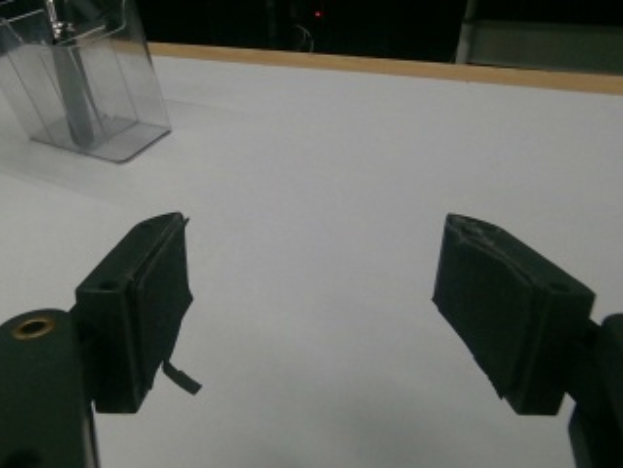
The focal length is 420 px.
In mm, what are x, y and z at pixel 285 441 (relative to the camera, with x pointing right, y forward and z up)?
(-10, 149, -74)

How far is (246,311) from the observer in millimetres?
195

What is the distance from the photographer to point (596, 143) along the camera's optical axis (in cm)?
28.1

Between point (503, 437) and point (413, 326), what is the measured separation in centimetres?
5.2

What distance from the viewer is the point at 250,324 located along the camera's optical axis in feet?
0.620

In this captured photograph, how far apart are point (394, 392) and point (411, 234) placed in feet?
0.302

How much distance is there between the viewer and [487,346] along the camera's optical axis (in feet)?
0.281

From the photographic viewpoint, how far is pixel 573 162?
0.878ft

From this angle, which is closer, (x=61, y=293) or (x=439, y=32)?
(x=61, y=293)

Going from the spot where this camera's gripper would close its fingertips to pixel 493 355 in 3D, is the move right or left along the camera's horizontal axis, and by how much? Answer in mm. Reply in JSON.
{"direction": "right", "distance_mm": 35}

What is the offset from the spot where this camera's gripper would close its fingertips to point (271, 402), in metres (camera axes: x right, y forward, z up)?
(-0.016, 0.048, -0.058)

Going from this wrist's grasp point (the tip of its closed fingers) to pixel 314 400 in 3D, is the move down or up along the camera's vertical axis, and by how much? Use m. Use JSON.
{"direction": "down", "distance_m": 0.057}

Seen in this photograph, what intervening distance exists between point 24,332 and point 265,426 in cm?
10.9

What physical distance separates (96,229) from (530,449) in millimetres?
241

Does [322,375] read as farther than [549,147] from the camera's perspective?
No

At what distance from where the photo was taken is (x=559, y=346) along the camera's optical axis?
0.240ft

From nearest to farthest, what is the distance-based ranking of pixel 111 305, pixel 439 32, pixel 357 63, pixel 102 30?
pixel 111 305 → pixel 102 30 → pixel 357 63 → pixel 439 32

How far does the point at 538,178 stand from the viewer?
258 millimetres

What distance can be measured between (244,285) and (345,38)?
5.567 ft

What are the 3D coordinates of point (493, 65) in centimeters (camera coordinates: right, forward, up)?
(63.3, 152.4, 58.9)

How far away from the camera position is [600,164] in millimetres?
263

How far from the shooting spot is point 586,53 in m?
1.370

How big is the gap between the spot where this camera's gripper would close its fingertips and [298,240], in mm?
118

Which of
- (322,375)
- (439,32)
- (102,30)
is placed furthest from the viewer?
(439,32)

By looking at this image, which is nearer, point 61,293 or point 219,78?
point 61,293

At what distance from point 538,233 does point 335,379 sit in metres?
0.132

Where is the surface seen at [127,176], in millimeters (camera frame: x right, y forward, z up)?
(-131, 292, 41)
